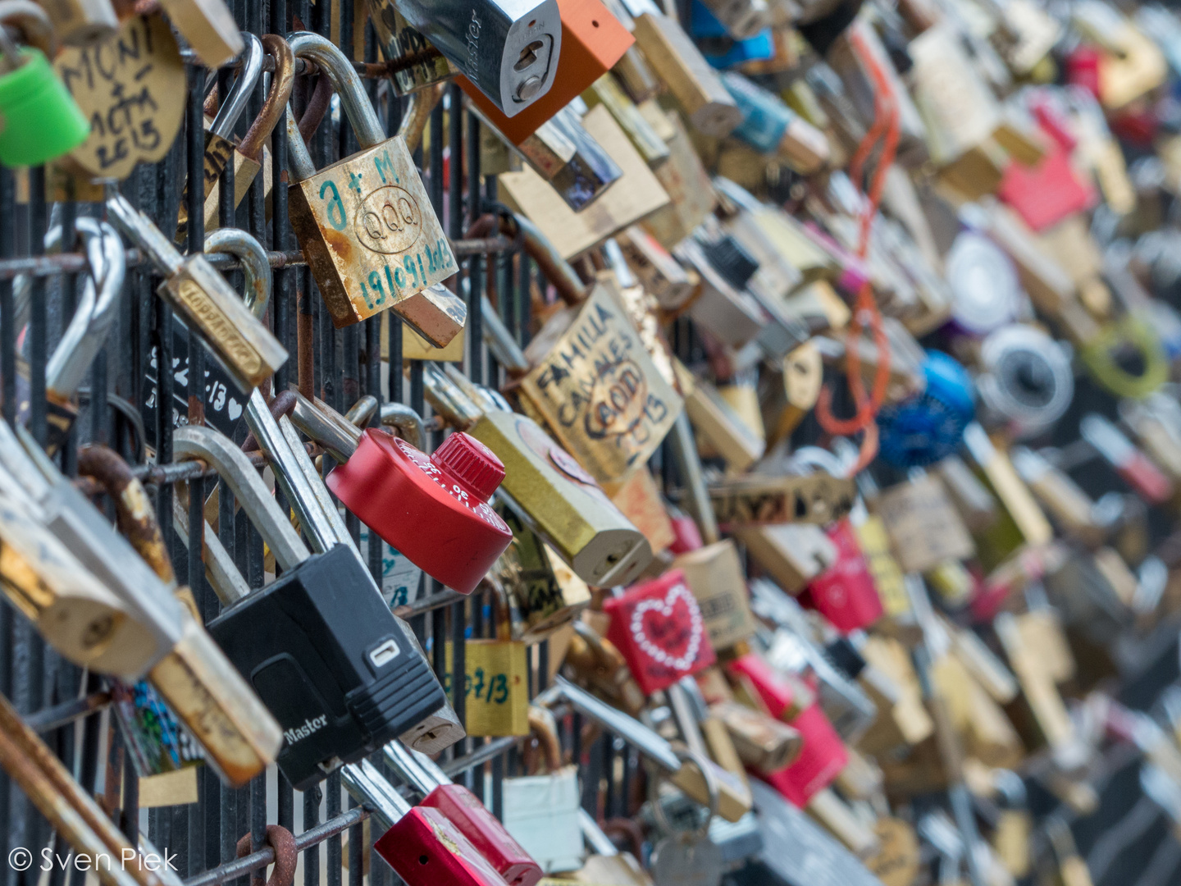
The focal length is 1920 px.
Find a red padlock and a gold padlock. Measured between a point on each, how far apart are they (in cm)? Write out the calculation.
Red padlock: pixel (429, 504), depth ≈ 42.8 cm
Gold padlock: pixel (370, 219), depth ≈ 44.6 cm
Difference across the image ≈ 6.7 cm
Depth difference = 44.6 − 42.8 = 1.8 cm
Total distance = √(difference across the image² + depth difference²) = √(6.7² + 1.8²) = 6.9 cm
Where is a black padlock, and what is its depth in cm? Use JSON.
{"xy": [316, 639], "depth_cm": 40.3}
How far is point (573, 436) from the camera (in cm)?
53.4
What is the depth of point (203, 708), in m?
0.356
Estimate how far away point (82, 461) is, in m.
0.387
